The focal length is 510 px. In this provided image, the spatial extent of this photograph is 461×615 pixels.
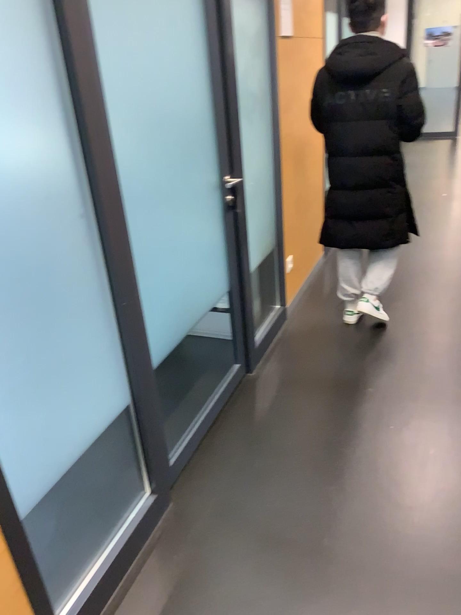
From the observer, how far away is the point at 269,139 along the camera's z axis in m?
2.62

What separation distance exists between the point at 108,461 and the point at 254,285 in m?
1.23

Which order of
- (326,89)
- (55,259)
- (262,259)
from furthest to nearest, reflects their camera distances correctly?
1. (262,259)
2. (326,89)
3. (55,259)

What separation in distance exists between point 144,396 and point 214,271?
742 mm

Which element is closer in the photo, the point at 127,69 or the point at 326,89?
the point at 127,69

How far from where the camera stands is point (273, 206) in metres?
2.78

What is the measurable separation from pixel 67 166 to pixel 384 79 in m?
1.77

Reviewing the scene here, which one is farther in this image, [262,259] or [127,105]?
[262,259]

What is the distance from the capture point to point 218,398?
2.39 meters

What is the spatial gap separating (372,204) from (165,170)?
4.39 feet

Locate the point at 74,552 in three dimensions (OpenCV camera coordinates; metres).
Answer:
(-0.52, 0.85, 1.71)

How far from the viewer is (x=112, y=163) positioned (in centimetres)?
140

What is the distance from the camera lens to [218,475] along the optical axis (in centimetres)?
202

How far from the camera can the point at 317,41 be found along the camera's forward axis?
3131 mm

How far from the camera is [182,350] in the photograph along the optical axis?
2.90m

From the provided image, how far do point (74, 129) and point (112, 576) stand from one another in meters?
1.34

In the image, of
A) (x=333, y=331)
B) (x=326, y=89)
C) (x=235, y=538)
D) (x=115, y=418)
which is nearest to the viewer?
(x=235, y=538)

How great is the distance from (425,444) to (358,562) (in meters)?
0.65

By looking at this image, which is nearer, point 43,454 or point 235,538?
point 43,454

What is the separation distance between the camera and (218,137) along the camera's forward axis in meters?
2.10

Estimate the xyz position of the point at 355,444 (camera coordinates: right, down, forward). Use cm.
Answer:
(52, 60, 212)

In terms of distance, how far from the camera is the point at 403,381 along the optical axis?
2490 mm

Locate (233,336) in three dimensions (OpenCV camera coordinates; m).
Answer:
(0.02, 0.18, 2.58)
